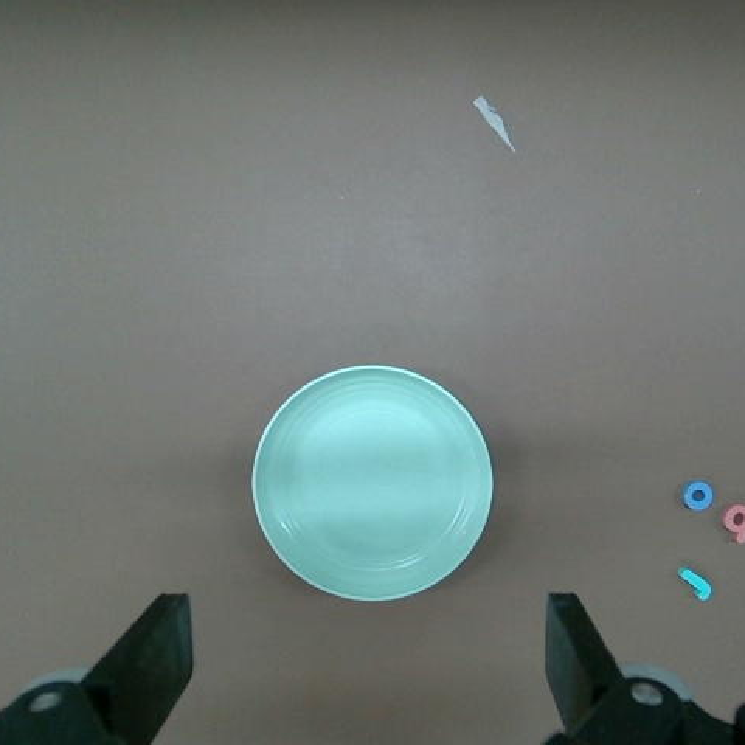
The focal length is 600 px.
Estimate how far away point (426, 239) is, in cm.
50.5
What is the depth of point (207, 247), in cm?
50.3
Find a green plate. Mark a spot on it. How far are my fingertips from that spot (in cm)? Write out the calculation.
Where the fingertips would meet: pixel (370, 606), depth ≈ 16.4 cm
Green plate: pixel (374, 474), depth ≈ 51.6 cm
Forward = object depth - fingertip depth = 51.6 - 16.4 = 35.2 cm
Right of the fingertips ≈ -1.8 cm
Down from the fingertips ≈ 1.9 cm
Total distance = √(forward² + right² + down²) = √(35.2² + (-1.8)² + 1.9²) = 35.3 cm
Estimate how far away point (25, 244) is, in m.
0.50
